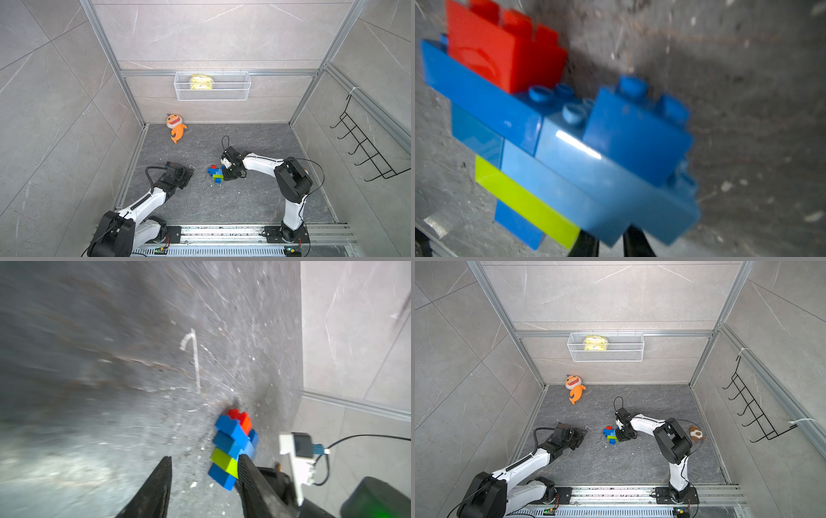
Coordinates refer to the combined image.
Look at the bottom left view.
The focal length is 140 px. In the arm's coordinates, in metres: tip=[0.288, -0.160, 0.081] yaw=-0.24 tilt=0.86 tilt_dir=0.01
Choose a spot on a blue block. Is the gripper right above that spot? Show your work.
Blue block: pixel (231, 445)
Spot straight below the gripper: (152, 426)
Offset right in the picture ~ 0.100 m
Offset up in the picture ~ -0.062 m
Picture right, in the arm's axes = (cos(yaw), sin(yaw)) = (cos(-0.24), sin(-0.24)) = (0.971, -0.238)
Picture up, in the arm's axes = (-sin(yaw), cos(yaw)) = (0.238, 0.971)
Move = offset right * picture right + offset up * picture up = 0.100 * (0.971, -0.238) + (-0.062) * (0.238, 0.971) = (0.082, -0.084) m
Goal = tip + move = (0.288, -0.160) + (0.082, -0.084) = (0.370, -0.244) m
Distance to move = sqrt(0.082**2 + (-0.084)**2) = 0.117 m
Lined up (within 0.02 m)? 0.117 >= 0.02, so no
